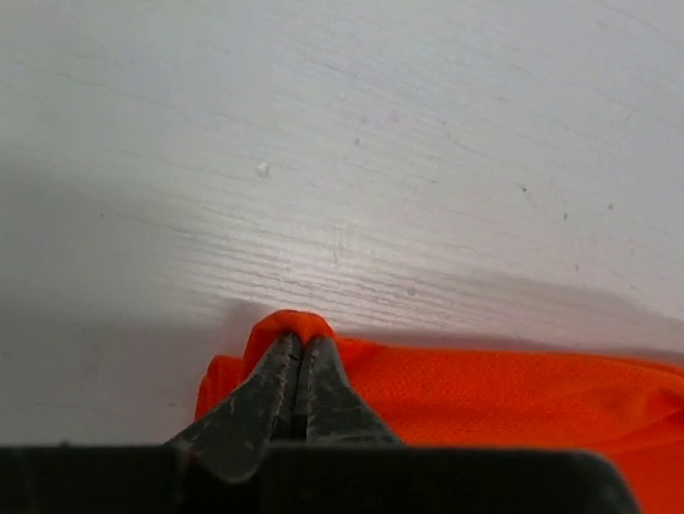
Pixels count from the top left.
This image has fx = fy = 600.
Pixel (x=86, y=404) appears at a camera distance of 164 millimetres.
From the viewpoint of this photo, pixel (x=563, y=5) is 215 millimetres away.
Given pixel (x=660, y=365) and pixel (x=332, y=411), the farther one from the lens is pixel (x=660, y=365).
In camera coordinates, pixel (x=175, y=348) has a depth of 171 millimetres.
